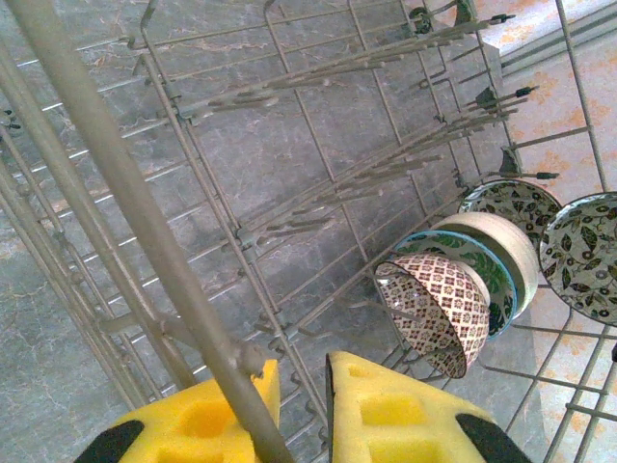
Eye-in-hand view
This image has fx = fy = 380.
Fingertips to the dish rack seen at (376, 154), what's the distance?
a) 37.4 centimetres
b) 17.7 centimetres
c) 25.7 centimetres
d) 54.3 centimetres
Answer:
a) 37.4 centimetres
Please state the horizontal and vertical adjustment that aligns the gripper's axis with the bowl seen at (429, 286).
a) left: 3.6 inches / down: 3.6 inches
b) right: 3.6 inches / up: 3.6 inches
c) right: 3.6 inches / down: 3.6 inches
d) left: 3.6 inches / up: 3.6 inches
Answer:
c) right: 3.6 inches / down: 3.6 inches
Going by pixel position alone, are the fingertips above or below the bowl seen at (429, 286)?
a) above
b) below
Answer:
b) below
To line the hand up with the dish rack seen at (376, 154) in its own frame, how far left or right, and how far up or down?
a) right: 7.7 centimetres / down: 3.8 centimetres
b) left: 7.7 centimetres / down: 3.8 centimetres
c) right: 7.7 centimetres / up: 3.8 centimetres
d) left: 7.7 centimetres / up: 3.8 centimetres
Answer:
a) right: 7.7 centimetres / down: 3.8 centimetres
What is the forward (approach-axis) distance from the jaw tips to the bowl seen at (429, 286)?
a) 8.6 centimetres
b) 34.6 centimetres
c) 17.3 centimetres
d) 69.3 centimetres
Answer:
c) 17.3 centimetres
